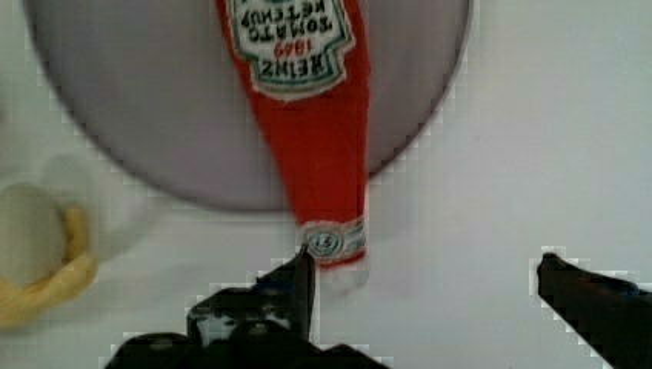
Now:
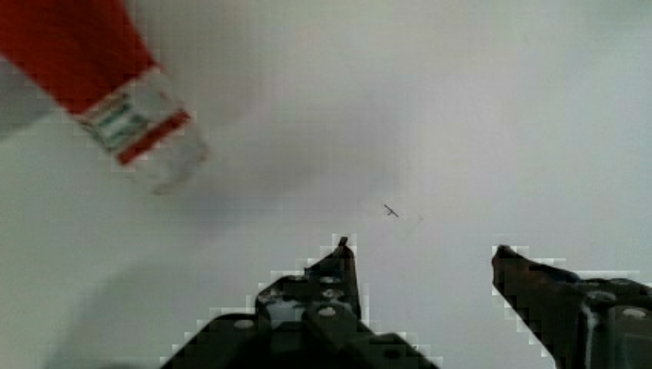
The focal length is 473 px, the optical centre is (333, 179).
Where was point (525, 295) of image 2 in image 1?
on the gripper
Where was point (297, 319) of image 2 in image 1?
on the gripper
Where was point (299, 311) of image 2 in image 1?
on the gripper
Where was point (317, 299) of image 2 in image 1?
on the gripper
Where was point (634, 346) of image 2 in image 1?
on the gripper
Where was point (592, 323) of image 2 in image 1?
on the gripper
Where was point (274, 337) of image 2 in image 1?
on the gripper
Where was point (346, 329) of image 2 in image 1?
on the gripper
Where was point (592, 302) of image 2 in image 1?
on the gripper
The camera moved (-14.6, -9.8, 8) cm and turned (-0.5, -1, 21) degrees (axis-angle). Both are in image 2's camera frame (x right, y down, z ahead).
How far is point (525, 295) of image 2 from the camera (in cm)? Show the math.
Match in image 1: it moves with the camera, so can't triangulate
Depth ≈ 15.2 cm
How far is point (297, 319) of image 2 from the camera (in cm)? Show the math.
Match in image 1: it moves with the camera, so can't triangulate
Depth ≈ 11.6 cm
